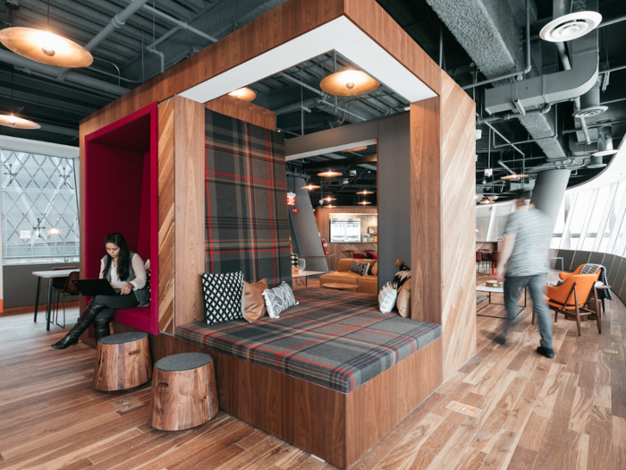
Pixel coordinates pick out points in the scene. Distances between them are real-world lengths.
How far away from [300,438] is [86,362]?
115 inches

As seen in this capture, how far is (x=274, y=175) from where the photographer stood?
4277 mm

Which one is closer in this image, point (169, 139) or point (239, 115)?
point (169, 139)

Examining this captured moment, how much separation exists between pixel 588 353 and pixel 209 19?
5.78m

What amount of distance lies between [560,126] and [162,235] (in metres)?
9.14

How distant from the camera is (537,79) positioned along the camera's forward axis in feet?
16.0

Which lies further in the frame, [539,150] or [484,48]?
[539,150]

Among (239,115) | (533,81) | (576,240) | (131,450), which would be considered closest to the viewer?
(131,450)

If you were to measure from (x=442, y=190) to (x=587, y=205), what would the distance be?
13.1 meters

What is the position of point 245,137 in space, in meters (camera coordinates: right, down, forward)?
(-0.75, -1.09, 3.91)

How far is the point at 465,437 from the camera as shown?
2346 mm

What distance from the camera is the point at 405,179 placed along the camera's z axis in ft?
13.5

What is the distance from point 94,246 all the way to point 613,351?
250 inches

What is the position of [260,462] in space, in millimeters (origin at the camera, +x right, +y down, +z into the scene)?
(-312, 1353, 2084)

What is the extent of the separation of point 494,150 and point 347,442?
1064cm

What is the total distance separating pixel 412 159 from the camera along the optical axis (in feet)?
11.1

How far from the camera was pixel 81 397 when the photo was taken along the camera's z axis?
118 inches

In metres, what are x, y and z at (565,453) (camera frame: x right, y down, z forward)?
(1.57, 1.36, 2.18)

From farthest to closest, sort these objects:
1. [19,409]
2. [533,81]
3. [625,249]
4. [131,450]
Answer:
[625,249], [533,81], [19,409], [131,450]

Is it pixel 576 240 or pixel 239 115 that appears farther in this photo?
pixel 576 240

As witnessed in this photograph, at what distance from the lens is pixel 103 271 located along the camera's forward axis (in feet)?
13.2

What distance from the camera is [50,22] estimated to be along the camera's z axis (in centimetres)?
417

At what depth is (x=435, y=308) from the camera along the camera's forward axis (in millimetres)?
3197
